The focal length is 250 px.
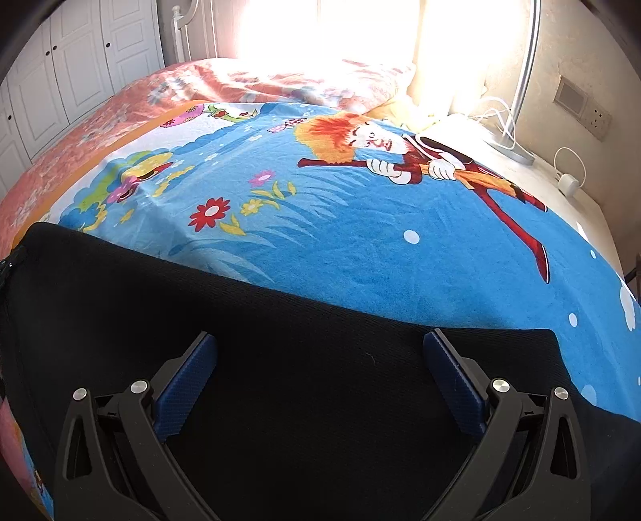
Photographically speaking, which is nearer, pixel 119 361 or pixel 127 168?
pixel 119 361

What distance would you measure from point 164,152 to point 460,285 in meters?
0.414

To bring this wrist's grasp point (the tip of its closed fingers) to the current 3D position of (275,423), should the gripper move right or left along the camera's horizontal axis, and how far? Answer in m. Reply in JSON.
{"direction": "left", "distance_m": 0.021}

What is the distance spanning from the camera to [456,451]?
7.8 centimetres

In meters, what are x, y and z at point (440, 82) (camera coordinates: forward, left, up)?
(0.464, -0.311, 0.484)

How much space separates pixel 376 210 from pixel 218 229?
4.73 inches

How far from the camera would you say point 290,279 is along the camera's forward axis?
147 millimetres

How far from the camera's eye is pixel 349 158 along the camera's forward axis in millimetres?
232

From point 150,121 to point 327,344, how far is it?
0.620 meters

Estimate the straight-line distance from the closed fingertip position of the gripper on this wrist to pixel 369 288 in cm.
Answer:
3.8

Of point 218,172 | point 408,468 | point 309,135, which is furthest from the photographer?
point 309,135

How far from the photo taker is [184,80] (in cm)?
55.3

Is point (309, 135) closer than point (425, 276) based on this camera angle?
No

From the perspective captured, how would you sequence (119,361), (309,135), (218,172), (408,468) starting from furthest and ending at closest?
(309,135)
(218,172)
(119,361)
(408,468)

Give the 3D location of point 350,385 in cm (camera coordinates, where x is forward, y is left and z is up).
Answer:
(9.8, -1.2, -5.2)

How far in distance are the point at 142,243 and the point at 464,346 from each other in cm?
23.9

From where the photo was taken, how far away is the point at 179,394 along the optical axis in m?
0.068

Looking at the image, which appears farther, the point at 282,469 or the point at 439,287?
the point at 439,287

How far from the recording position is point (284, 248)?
6.35 inches

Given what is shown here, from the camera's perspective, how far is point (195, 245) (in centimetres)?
16.1

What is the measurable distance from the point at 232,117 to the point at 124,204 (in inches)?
9.98

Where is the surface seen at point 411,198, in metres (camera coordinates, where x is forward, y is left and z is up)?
(0.194, -0.075, 0.056)

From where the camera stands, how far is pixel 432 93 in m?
0.499

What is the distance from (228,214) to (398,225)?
0.430 ft

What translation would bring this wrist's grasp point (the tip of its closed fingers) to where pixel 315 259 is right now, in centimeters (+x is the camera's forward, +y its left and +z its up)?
(2.7, 0.6, 4.1)

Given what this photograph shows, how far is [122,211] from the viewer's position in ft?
0.690

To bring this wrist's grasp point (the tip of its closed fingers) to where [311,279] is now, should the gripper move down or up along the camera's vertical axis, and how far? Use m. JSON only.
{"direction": "up", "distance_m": 0.028}
